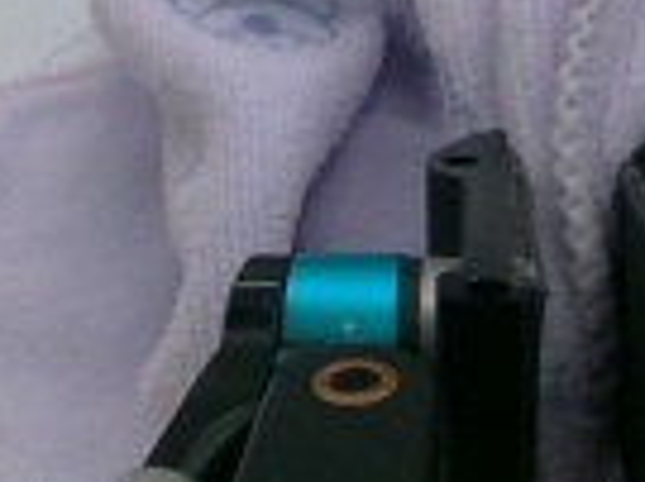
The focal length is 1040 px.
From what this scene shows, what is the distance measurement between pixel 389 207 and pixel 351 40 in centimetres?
2.7

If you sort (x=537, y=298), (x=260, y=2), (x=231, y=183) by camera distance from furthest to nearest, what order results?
(x=260, y=2) > (x=231, y=183) > (x=537, y=298)

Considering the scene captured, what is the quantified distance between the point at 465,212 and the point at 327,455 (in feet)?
0.105

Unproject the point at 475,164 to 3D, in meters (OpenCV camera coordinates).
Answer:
(0.015, -0.008, 0.101)

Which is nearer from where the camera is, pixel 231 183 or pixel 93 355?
pixel 231 183

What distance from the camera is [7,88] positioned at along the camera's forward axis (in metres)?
0.218

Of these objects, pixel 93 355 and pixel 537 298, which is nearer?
pixel 537 298

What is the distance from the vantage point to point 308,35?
0.160 m

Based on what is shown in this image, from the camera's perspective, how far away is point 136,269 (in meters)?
0.188

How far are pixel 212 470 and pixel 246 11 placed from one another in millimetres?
103

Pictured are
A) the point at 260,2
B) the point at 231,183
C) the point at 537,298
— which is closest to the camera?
the point at 537,298

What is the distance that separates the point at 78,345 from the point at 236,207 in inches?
2.04

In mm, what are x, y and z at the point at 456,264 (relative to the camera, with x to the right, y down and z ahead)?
(11, 2, 86)

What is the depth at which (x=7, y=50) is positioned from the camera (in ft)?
0.742

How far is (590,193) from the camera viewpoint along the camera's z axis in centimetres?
10.0

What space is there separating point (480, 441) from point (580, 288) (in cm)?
2.4

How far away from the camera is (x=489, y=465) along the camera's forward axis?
0.081 metres

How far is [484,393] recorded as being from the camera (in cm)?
7.9

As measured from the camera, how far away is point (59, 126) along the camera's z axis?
21.1 centimetres

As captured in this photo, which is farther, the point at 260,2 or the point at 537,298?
the point at 260,2

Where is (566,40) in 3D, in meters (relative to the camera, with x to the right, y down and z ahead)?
(0.026, -0.021, 0.107)

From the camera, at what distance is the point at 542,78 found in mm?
109

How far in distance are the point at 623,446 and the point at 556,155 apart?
0.097 feet
